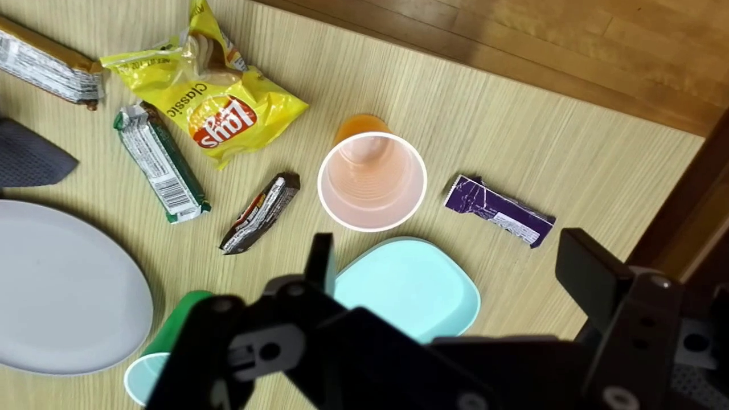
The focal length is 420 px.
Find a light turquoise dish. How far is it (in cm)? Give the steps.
Location: (407, 285)
Endpoints: (355, 259), (477, 317)
Apparent size = sqrt((477 - 355)^2 + (317 - 259)^2) = 135 px
Real size: about 17.7 cm
Depth = focal length * real size / apparent size = 420 * 17.7 / 135 = 55.1 cm
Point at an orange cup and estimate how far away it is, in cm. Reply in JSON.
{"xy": [372, 182], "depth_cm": 42.6}
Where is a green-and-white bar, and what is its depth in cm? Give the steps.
Location: (162, 162)
Endpoints: (127, 106), (192, 218)
Apparent size = sqrt((192 - 127)^2 + (218 - 106)^2) = 129 px
Real size: about 12.8 cm
Depth = focal length * real size / apparent size = 420 * 12.8 / 129 = 41.7 cm
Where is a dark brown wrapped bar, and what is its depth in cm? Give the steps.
Location: (261, 213)
Endpoints: (250, 205), (273, 224)
Apparent size = sqrt((273 - 250)^2 + (224 - 205)^2) = 30 px
Real size: about 3.2 cm
Depth = focal length * real size / apparent size = 420 * 3.2 / 30 = 44.8 cm
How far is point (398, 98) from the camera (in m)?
0.432
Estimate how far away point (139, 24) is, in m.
0.384
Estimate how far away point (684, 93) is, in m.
1.191
